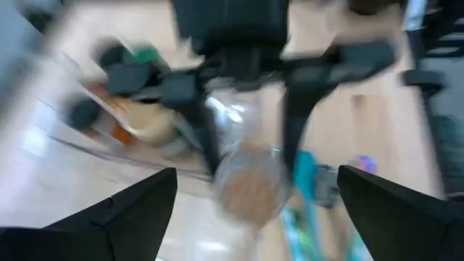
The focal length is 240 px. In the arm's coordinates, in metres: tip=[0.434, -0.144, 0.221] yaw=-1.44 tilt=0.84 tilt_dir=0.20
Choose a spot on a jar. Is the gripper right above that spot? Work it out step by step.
Jar: pixel (249, 184)
Spot straight below the gripper: (255, 188)
Offset right in the image ≈ -0.004 m
Offset up in the image ≈ 0.003 m
Image right, in the arm's axes = (cos(yaw), sin(yaw)) = (cos(-1.44), sin(-1.44)) = (0.130, -0.991)
Image up, in the arm's axes = (-sin(yaw), cos(yaw)) = (0.991, 0.130)
Move = offset right × image right + offset up × image up = -0.004 × (0.130, -0.991) + 0.003 × (0.991, 0.130) = (0.002, 0.004) m
Target = tip + move = (0.434, -0.144) + (0.002, 0.004) = (0.436, -0.140) m
Length of the move = √(0.002² + 0.004²) = 0.004 m
Lined up (within 0.02 m)? 0.004 < 0.02, so yes
